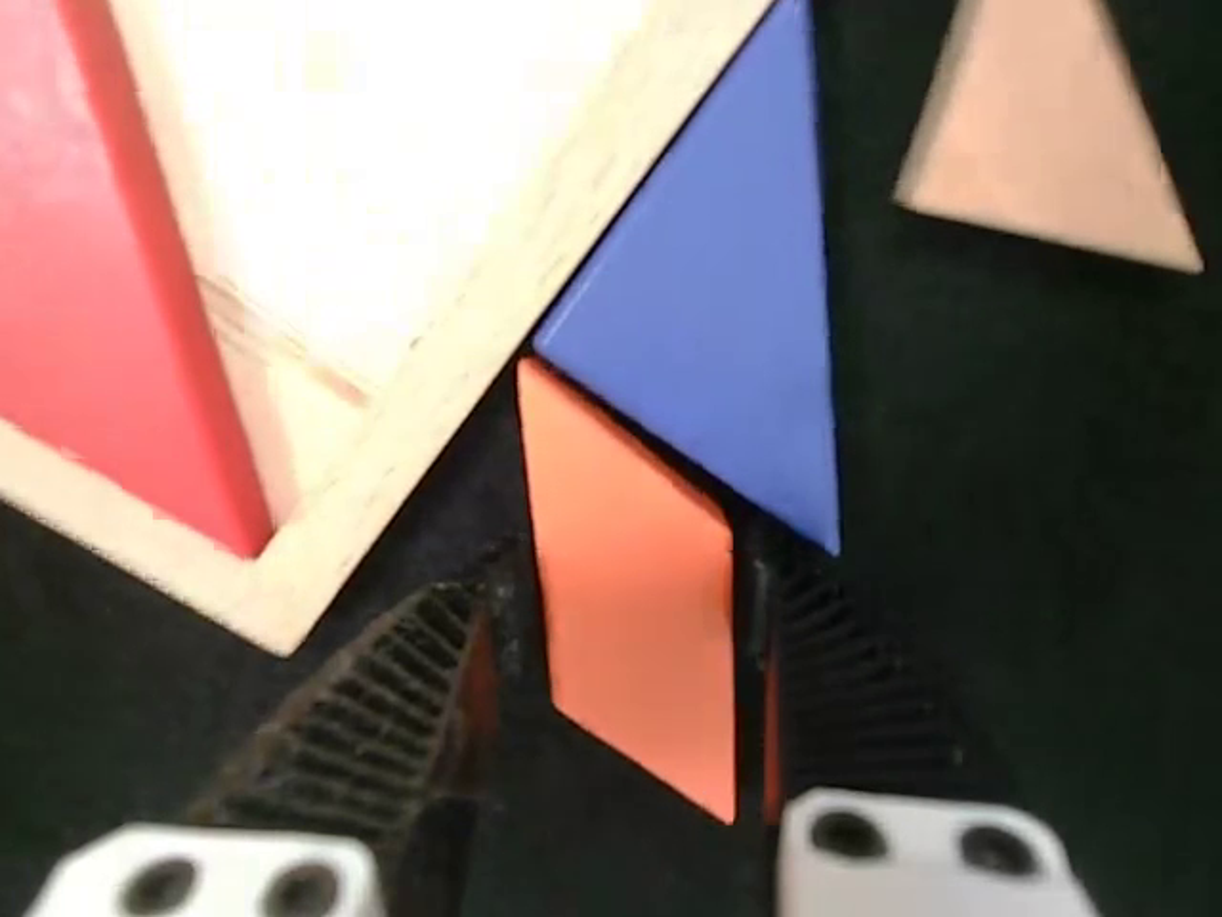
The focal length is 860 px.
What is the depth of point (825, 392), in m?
0.108
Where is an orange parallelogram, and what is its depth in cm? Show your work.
Position in the image: (631, 631)
Edge pixels: (542, 600), (732, 579)
Span in pixels = √((732 - 542)² + (600 - 579)²) = 191 px
Actual span ≈ 2.6 cm
Distance = focal length · actual span / span in pixels = 860 · 2.6 / 191 = 11.7 cm
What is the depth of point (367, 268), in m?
0.104
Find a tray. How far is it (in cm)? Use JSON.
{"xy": [411, 459], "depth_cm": 10.8}
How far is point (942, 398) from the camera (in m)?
0.113
